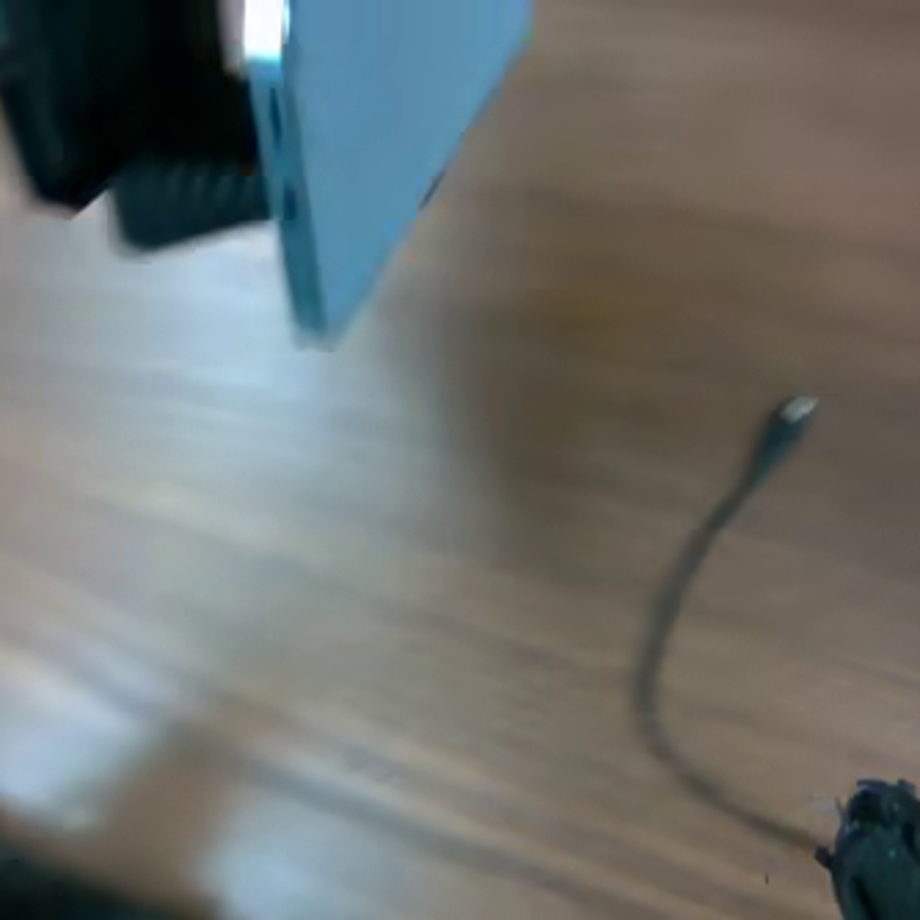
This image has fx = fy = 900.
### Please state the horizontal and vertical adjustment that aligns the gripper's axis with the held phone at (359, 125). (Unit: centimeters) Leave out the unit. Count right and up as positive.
[-0.9, 6.5]

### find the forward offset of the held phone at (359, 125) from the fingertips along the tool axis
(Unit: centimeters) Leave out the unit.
10.3

